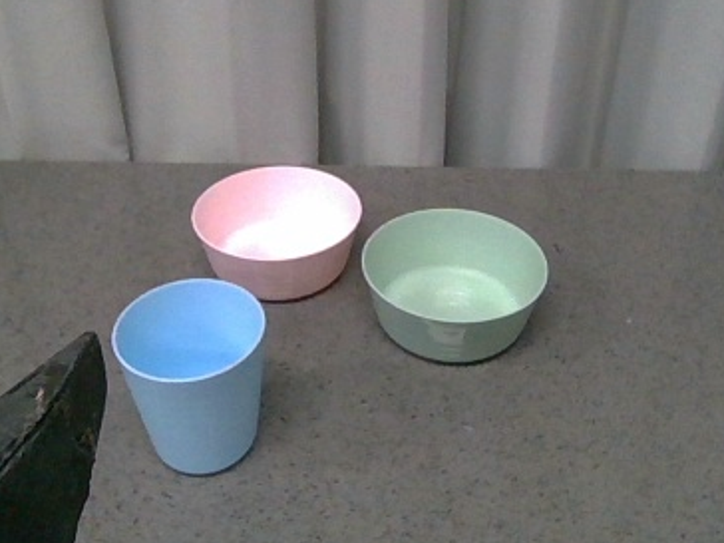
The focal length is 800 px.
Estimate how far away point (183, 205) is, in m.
0.655
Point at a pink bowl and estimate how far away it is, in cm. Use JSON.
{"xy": [275, 227], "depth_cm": 60.9}
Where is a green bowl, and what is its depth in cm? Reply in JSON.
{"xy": [456, 277], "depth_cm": 55.5}
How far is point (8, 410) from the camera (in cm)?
8.2
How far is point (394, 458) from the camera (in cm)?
42.8
